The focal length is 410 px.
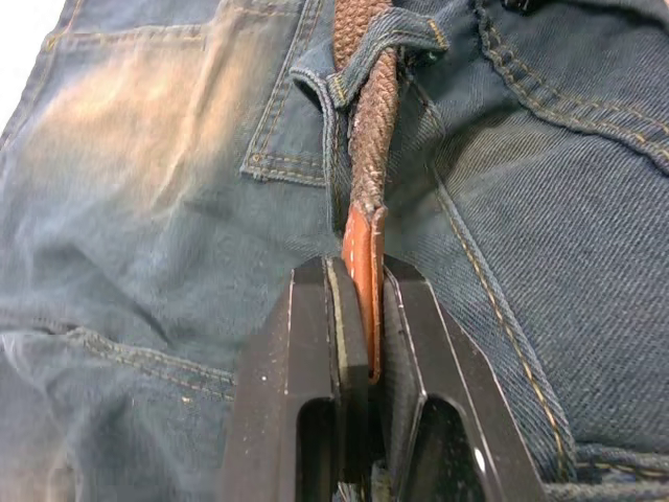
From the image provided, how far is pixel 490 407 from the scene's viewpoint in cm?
5.8

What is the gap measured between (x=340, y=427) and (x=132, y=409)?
5.37 inches

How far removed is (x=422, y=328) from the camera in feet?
0.218

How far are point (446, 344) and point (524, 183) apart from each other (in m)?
0.069

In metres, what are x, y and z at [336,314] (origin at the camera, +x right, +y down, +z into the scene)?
(0.001, 0.011, 0.072)

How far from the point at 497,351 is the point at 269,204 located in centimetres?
10.0

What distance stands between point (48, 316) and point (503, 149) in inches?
8.74

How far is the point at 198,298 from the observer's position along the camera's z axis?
0.169 m

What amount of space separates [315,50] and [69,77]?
23.0cm

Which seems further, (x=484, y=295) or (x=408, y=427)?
(x=484, y=295)

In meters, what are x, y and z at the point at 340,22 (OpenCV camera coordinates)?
(0.003, -0.070, 0.127)

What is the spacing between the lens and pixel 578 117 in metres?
0.112

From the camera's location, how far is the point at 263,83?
18.3 cm

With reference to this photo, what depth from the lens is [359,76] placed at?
0.355 ft

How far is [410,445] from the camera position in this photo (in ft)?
0.203

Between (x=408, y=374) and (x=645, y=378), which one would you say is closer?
(x=408, y=374)

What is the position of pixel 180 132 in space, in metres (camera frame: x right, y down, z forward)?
(-0.074, -0.058, 0.202)

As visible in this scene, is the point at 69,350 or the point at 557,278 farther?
the point at 69,350

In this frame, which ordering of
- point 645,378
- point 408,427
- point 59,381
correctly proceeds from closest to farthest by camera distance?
point 408,427
point 645,378
point 59,381

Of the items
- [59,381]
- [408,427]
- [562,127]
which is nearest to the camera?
[408,427]

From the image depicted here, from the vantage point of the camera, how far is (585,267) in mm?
101

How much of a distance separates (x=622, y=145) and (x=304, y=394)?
10.3 cm

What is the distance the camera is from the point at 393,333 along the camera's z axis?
2.75 inches
